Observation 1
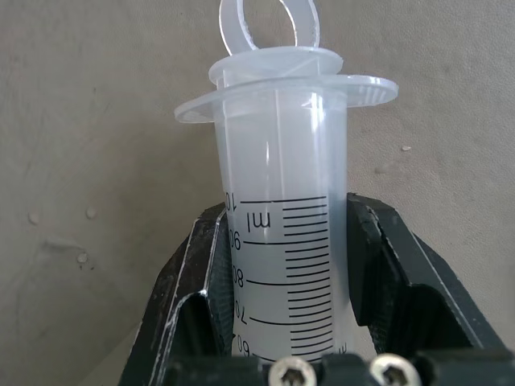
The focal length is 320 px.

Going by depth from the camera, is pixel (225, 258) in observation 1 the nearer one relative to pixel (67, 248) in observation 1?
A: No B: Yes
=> B
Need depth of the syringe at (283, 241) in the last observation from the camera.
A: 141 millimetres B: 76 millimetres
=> B
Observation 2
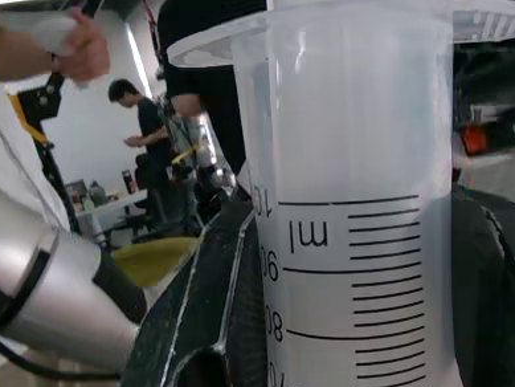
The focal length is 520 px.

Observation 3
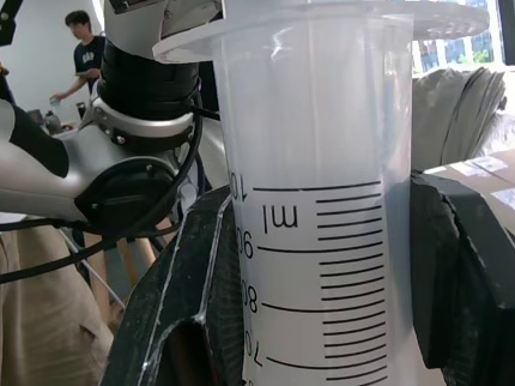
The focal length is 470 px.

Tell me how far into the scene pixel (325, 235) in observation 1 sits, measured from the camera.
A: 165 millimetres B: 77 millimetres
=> B
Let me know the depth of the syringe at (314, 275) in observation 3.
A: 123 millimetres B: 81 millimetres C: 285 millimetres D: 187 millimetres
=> B
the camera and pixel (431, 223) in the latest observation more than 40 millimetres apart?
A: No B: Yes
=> B
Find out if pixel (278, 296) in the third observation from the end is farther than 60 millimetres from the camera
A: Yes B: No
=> A
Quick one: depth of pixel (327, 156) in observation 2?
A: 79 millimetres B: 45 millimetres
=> A
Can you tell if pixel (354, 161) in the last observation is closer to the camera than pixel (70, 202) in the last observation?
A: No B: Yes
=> B
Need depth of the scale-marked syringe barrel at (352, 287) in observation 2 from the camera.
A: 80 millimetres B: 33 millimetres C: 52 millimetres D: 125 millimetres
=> A
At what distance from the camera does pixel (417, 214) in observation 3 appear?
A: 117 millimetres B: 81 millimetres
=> B
